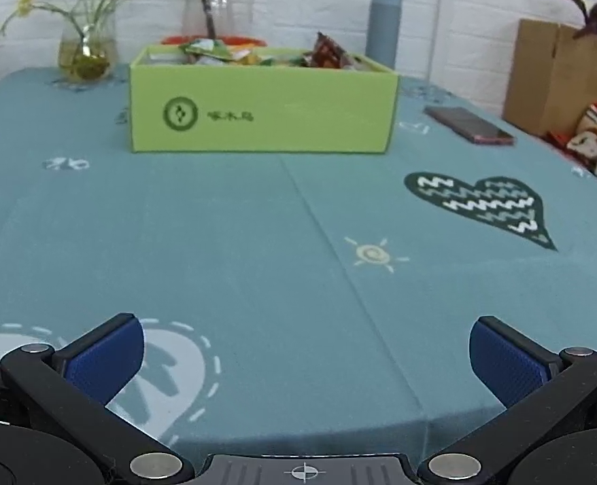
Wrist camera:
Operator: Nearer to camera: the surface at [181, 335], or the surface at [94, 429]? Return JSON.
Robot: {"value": "surface at [94, 429]"}
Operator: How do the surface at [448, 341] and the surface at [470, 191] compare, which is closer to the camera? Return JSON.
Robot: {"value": "surface at [448, 341]"}
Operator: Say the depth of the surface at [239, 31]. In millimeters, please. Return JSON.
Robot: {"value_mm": 855}
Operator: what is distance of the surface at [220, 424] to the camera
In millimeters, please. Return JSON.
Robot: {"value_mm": 216}
